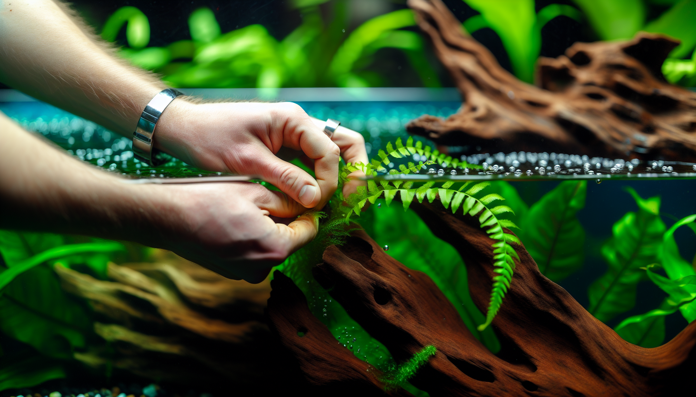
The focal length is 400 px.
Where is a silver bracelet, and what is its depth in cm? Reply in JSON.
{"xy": [150, 126], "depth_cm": 31.0}
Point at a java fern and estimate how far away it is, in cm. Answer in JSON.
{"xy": [447, 201], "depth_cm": 29.4}
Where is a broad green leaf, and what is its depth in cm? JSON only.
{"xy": [430, 262], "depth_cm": 36.0}
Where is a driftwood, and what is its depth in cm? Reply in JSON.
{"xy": [181, 326], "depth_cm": 33.5}
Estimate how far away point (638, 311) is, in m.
0.370
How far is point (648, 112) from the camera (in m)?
0.504
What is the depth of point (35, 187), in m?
0.202
